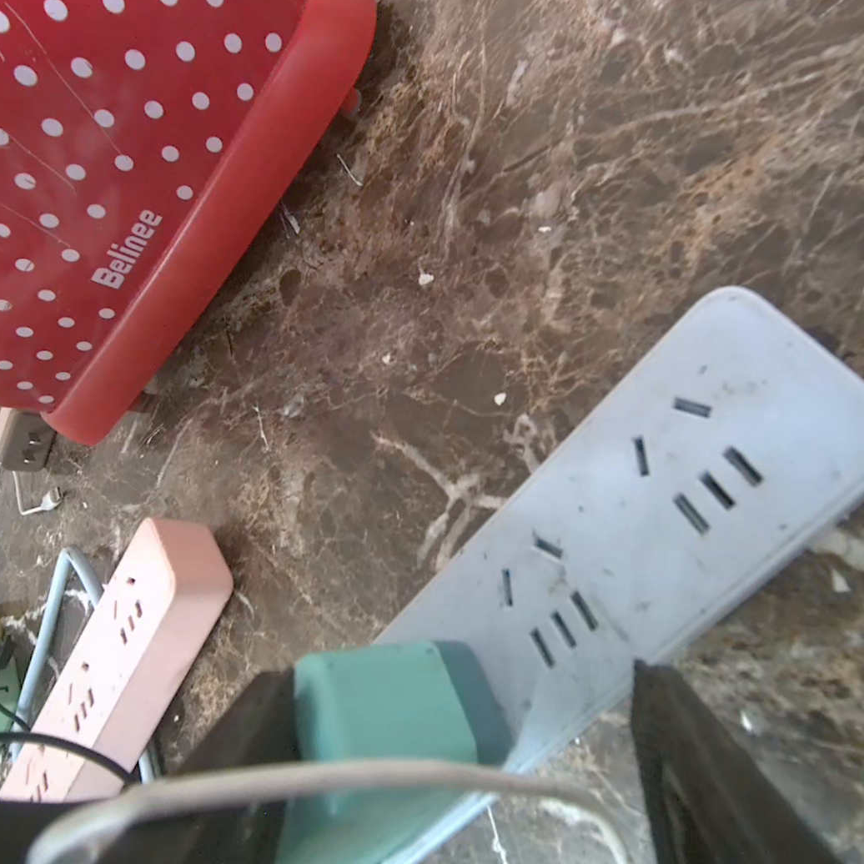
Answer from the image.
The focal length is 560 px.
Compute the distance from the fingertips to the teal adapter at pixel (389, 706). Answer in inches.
0.7 in
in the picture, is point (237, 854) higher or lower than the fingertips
lower
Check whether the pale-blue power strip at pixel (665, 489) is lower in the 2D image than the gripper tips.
nope
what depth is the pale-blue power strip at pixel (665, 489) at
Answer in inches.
4.4 in
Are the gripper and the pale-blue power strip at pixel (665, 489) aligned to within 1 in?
nope
